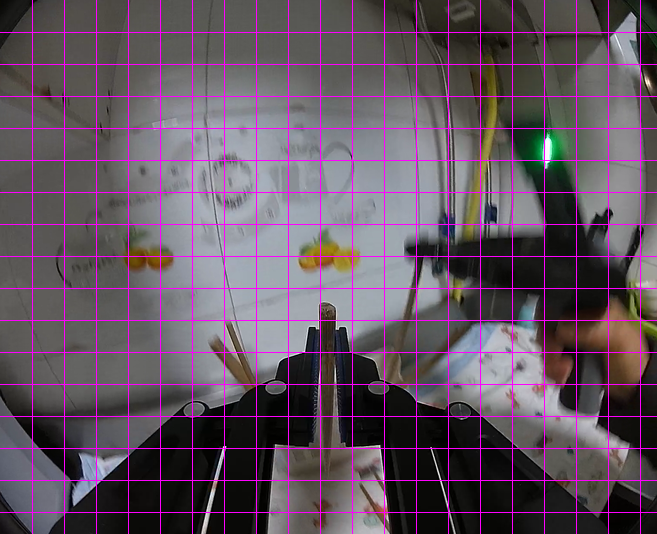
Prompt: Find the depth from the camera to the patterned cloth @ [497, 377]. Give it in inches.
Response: Around 16.6 inches

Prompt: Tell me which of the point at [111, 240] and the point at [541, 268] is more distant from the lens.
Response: The point at [111, 240]

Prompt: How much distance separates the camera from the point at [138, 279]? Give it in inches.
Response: Around 10.2 inches

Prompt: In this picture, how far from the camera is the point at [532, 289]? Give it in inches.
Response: Around 4.2 inches

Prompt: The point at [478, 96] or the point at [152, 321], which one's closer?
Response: The point at [152, 321]

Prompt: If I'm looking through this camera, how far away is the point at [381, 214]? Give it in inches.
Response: Around 15.9 inches

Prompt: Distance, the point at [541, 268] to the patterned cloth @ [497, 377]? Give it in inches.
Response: Around 17.9 inches

